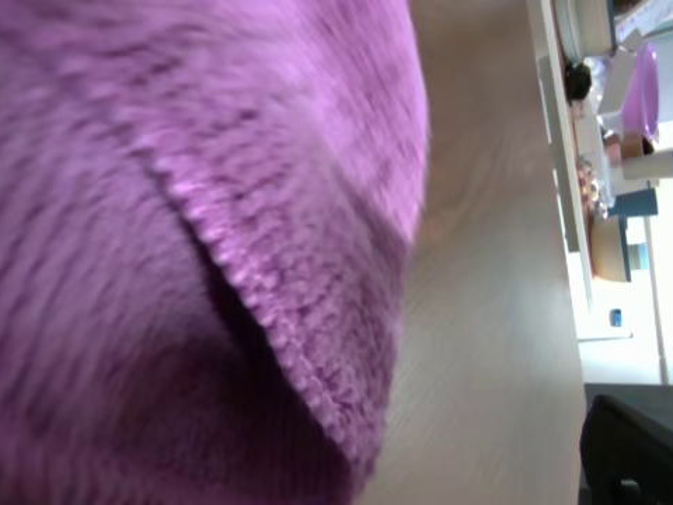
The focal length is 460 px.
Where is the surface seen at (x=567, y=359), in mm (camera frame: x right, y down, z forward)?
(343, 159, 649)

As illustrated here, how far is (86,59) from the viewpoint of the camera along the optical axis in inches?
3.79

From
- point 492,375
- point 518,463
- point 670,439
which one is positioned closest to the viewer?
point 670,439

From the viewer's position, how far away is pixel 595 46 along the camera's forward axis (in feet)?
3.238

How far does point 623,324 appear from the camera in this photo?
2905 millimetres

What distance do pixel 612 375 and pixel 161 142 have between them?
3546 mm

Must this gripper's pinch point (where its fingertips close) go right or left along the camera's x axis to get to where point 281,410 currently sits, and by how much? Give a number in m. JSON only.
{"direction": "left", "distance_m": 0.022}

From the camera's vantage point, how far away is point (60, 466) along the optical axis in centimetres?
6.8

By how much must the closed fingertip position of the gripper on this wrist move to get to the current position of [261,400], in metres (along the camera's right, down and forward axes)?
(-0.027, 0.007, 0.031)

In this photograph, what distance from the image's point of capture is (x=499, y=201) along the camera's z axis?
0.395 metres

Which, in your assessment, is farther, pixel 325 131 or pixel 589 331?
pixel 589 331

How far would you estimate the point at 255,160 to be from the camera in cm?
13.1

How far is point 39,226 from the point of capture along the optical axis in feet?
0.283

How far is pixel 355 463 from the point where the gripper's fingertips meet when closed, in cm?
7.3

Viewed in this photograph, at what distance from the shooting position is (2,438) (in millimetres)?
78

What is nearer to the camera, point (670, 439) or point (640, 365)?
point (670, 439)

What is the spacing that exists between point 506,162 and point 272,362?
375mm

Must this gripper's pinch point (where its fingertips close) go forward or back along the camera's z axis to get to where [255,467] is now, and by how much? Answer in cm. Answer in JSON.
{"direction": "forward", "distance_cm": 2.8}

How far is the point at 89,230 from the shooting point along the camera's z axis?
94 mm

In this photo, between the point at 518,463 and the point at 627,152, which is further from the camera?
the point at 627,152

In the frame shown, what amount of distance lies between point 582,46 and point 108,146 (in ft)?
3.843

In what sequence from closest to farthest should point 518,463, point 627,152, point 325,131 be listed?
point 325,131 < point 518,463 < point 627,152

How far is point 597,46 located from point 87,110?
118.4 centimetres

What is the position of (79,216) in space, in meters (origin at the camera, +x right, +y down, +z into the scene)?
(-0.050, -0.007, 0.092)

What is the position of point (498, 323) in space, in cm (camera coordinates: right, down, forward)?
(12.7, 5.6, 34.8)

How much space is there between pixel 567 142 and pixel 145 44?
1035mm

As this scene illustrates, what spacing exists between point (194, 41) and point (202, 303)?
0.220ft
